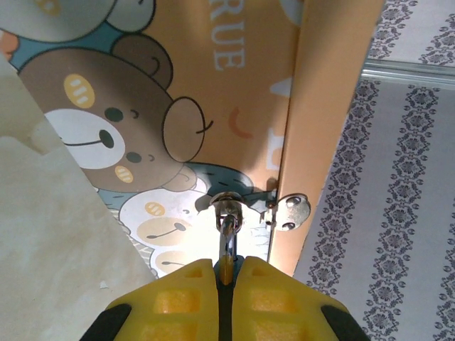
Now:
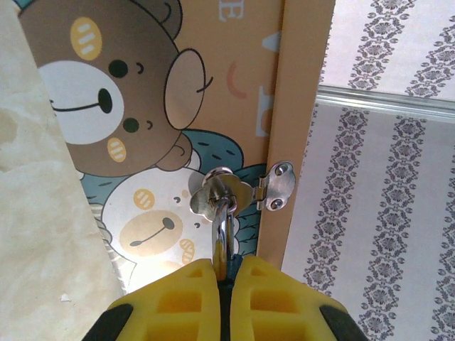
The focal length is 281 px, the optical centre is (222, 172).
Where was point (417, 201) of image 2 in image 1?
[428, 172]
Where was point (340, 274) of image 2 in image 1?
[350, 246]
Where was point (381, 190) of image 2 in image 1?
[392, 162]
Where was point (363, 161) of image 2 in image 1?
[374, 133]
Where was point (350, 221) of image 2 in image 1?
[360, 194]
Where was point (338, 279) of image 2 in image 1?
[348, 251]
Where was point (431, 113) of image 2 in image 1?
[445, 81]
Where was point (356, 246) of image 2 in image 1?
[366, 218]
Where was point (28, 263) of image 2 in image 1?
[69, 252]
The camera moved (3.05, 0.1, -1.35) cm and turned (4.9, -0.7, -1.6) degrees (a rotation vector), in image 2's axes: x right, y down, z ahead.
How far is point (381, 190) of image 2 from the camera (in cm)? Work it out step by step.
In image 1: (392, 162)
Lens distortion: small
Without the rotation = (392, 162) rotated by (-4.9, 0.7, 1.6) degrees = (397, 191)
Shift in x = 397 - 381 = 16 px
Pixels from centre = 397 - 222 = 175 px
Depth = (focal length · move right - pixels from centre · move ahead) / shift = (281 · 3.05 - 175 · (-1.35)) / 16 = (857.05 - (-236.25)) / 16 = 1093.3 / 16 = 68.3 cm
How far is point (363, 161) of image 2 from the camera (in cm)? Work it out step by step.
In image 1: (374, 133)
Lens distortion: small
Without the rotation = (374, 133) rotated by (-4.9, 0.7, 1.6) degrees = (378, 161)
Shift in x = 378 - 363 = 15 px
Pixels from centre = 378 - 222 = 156 px
Depth = (focal length · move right - pixels from centre · move ahead) / shift = (281 · 3.05 - 156 · (-1.35)) / 15 = (857.05 - (-210.6)) / 15 = 1067.65 / 15 = 71.2 cm
